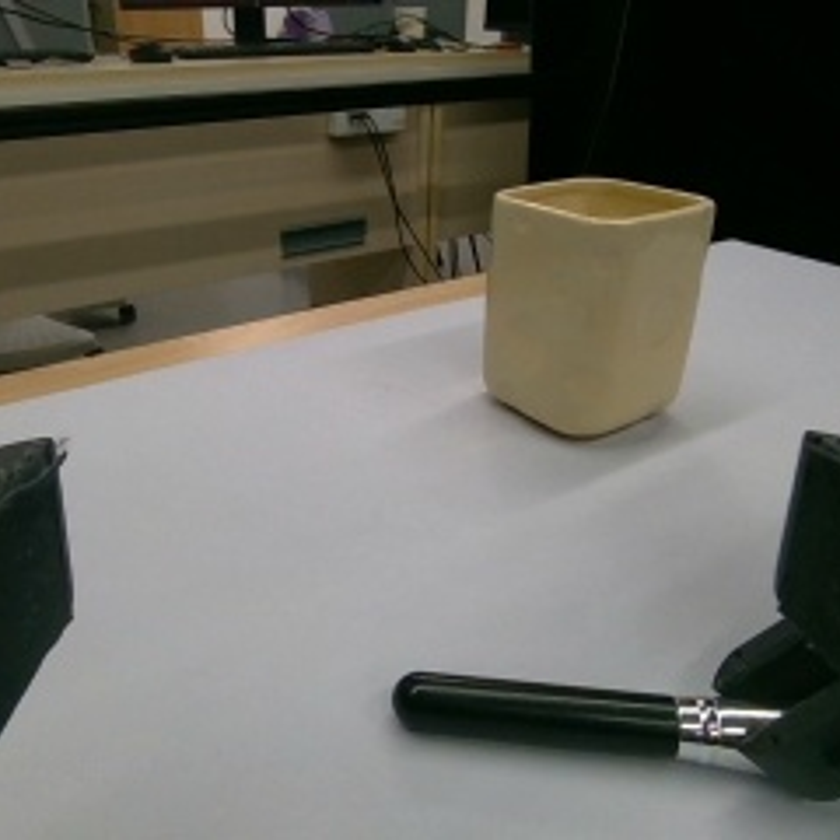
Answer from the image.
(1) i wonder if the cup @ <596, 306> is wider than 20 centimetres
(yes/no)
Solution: no
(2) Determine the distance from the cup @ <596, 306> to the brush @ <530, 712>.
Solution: 19.1 centimetres
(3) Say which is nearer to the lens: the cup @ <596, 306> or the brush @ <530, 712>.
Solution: the brush
